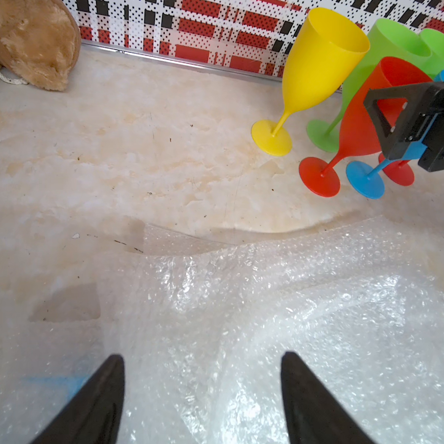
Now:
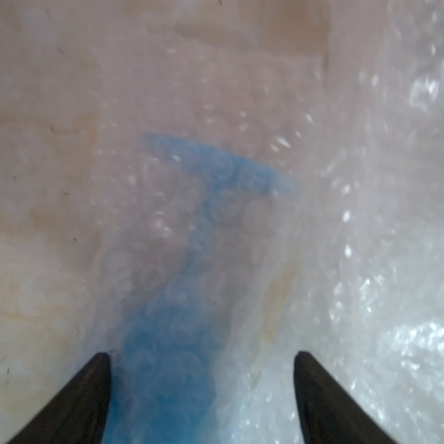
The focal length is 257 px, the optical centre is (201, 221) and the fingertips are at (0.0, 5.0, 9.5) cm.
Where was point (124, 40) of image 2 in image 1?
[17, 319]
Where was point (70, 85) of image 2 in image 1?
out of view
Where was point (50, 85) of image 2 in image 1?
out of view
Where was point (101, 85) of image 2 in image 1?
[2, 351]
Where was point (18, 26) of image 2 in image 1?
out of view
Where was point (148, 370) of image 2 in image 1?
out of view
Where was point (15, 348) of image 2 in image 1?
out of view
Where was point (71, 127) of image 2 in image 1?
out of view
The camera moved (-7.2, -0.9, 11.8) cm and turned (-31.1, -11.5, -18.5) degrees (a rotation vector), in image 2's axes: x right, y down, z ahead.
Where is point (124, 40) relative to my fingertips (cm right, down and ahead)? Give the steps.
In image 1: (17, 319)
Lens distortion: small, but non-square pixels can throw off triangulation
Estimated depth ≈ 14.5 cm
Right of the camera ≈ -4.4 cm
Down from the camera ≈ -9.6 cm
Offset = (right, down, depth) − fingertips = (-4.4, -9.6, 14.5) − (0.0, 5.0, 9.5) = (-4.4, -14.6, 5.0) cm
Between the fingers? no
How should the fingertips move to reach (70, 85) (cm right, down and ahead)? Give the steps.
In image 1: out of view, so can't triangulate
Estimated depth ≈ 14.6 cm
Right of the camera ≈ -7.4 cm
Down from the camera ≈ -7.2 cm
Offset = (right, down, depth) − fingertips = (-7.4, -7.2, 14.6) − (0.0, 5.0, 9.5) = (-7.4, -12.2, 5.1) cm
Between the fingers? no
